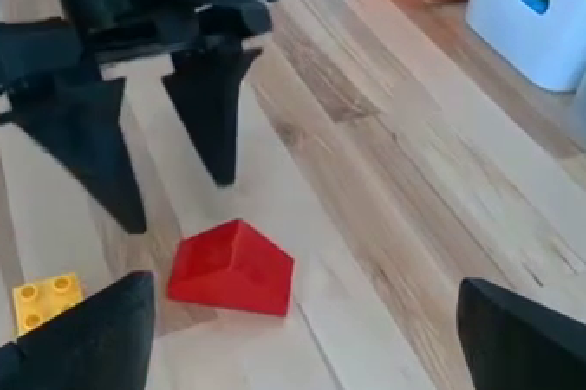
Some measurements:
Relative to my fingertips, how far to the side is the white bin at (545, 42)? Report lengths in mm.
right by 208

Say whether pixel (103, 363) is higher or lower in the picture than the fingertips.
lower

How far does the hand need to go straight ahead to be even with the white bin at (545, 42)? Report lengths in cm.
34.5

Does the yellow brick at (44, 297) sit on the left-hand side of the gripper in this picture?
yes

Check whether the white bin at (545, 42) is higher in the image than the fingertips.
yes

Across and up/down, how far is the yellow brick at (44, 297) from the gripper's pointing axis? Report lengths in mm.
left by 113, down by 83

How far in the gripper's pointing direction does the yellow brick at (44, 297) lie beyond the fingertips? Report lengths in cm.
14.1

